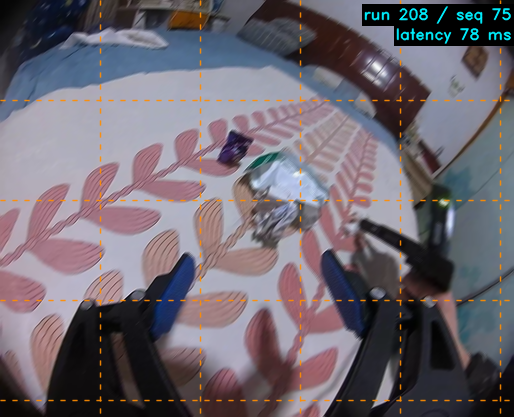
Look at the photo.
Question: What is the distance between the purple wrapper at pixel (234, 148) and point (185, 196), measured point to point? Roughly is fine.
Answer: 94 millimetres

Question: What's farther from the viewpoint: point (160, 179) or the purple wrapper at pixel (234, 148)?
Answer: The purple wrapper at pixel (234, 148)

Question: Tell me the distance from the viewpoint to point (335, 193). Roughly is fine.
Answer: 331 millimetres

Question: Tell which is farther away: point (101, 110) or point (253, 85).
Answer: Point (253, 85)

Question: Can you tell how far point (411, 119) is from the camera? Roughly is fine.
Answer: 1135 millimetres

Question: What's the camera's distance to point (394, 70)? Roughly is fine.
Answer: 1024 millimetres

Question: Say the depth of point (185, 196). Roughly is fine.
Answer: 200 millimetres

